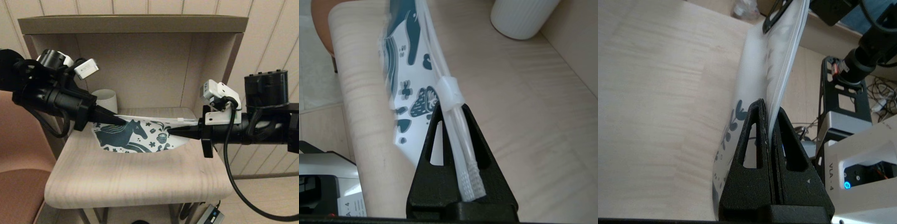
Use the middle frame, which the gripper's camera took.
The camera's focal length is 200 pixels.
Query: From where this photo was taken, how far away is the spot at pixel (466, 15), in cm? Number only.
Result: 35
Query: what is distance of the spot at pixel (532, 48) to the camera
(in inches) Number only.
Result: 14
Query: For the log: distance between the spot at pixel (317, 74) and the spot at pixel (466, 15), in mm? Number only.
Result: 1096
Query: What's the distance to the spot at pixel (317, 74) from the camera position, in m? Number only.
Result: 1.11
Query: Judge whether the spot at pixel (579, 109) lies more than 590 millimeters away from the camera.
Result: nope
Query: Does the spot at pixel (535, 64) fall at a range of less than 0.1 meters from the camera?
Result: nope
